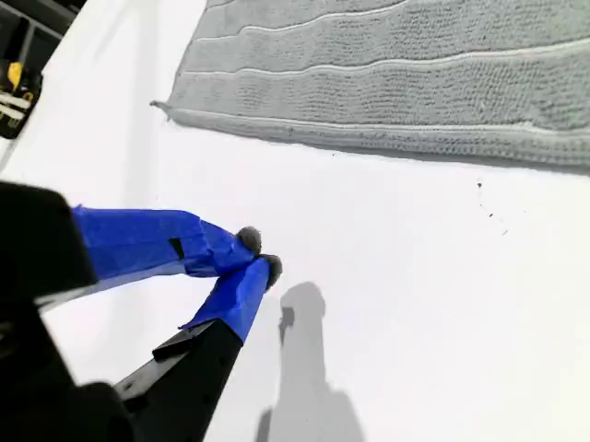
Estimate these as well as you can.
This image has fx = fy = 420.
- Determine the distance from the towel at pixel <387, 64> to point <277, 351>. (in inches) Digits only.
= 4.6
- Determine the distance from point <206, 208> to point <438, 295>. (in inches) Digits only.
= 5.2
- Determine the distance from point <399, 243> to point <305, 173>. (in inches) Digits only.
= 2.2
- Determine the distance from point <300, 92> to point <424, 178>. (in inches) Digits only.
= 3.2
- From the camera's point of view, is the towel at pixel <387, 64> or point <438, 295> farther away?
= towel at pixel <387, 64>
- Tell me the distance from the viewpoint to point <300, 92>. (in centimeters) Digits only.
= 19.1
